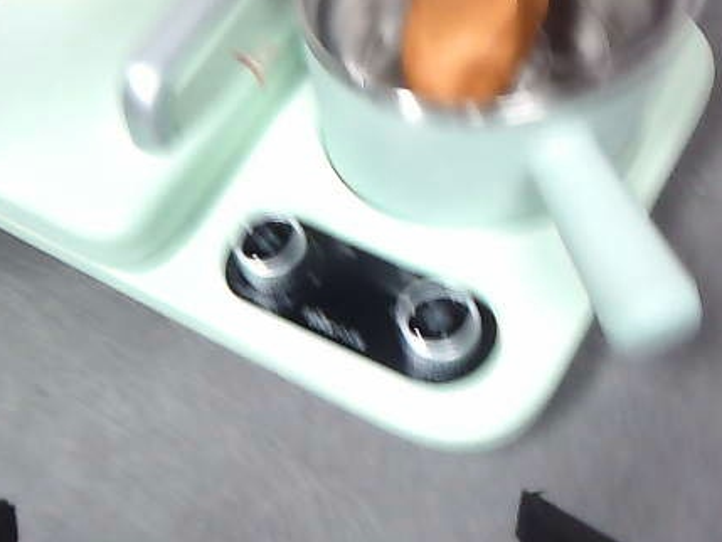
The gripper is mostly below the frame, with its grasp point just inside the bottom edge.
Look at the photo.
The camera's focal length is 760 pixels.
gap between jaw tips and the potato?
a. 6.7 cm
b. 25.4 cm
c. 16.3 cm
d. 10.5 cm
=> b.
